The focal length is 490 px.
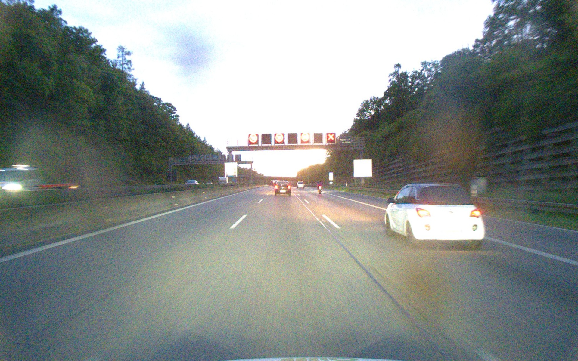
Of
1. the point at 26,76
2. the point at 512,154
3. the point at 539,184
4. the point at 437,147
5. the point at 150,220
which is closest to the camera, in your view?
the point at 150,220

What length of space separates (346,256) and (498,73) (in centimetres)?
2998

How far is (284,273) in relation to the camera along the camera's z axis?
8128 mm

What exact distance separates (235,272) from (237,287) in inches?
43.5

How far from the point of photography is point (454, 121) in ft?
139

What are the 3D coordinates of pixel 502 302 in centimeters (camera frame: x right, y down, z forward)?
(267, 152, 621)

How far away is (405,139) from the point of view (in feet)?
199

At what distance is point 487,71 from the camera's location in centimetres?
3550

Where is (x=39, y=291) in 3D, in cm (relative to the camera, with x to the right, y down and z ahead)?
(-356, 152, 680)

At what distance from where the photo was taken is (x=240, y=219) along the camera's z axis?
19162 mm

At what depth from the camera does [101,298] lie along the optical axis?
6.44 meters

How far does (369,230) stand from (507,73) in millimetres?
23846

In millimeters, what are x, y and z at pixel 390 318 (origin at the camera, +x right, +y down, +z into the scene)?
(1100, 1515, 5498)

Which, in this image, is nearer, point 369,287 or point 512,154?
point 369,287

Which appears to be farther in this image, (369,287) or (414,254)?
(414,254)

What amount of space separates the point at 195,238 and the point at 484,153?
91.8 ft

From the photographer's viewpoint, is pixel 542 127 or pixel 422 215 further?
pixel 542 127

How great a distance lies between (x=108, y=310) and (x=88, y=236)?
8.11m

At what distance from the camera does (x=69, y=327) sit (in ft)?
16.8

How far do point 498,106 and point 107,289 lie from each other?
33379 mm

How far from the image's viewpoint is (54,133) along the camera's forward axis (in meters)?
76.5

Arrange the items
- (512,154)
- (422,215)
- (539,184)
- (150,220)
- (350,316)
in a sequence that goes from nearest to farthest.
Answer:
1. (350,316)
2. (422,215)
3. (150,220)
4. (539,184)
5. (512,154)

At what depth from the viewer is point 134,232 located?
14.2m
